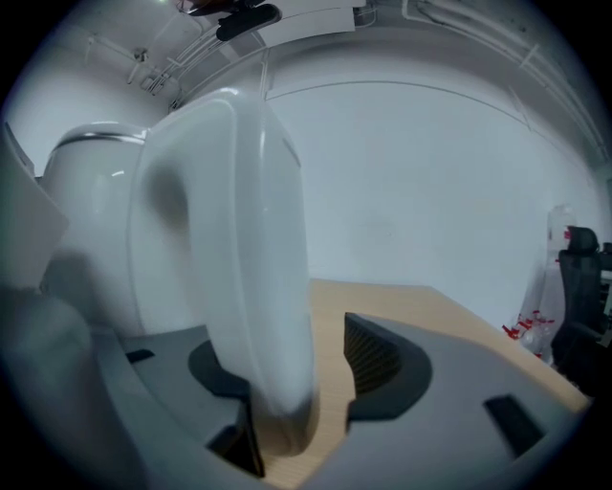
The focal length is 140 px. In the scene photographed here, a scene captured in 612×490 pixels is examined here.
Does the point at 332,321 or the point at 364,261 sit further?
the point at 364,261

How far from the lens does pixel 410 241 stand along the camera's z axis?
61.9cm

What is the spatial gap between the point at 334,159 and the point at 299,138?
0.901 feet

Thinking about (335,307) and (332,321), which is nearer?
(332,321)

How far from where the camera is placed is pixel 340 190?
2.345 ft

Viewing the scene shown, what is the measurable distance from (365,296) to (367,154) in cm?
70.3

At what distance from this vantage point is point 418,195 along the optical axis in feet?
1.964

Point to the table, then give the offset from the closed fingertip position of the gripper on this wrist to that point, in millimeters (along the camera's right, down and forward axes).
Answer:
(411, 306), offset (373, 170, 310)

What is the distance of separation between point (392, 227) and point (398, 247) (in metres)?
0.103

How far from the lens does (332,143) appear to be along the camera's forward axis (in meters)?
0.718

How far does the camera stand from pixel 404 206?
0.622 m

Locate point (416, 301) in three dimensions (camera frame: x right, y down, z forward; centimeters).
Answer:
(41.4, 22.2, 44.7)

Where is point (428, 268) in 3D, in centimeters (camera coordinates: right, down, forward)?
(60.9, 12.6, 59.1)

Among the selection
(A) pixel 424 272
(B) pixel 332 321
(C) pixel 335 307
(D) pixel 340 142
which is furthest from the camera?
(D) pixel 340 142

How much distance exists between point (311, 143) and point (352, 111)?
0.335 metres

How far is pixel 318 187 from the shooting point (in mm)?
749

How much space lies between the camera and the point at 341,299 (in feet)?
1.716

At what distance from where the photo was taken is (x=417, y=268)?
610 mm
